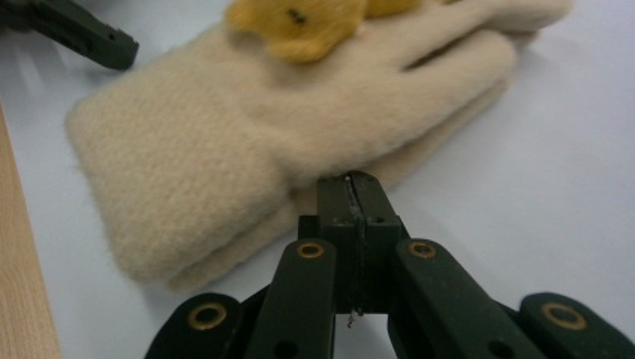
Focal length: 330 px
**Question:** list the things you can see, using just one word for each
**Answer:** gloves, toy, grippers

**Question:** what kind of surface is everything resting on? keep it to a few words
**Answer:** a plain white surface

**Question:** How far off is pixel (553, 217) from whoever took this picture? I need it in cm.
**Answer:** 11.4cm

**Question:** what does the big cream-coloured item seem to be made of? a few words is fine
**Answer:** soft, fuzzy wool-like fabric

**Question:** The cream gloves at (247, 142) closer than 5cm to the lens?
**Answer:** no

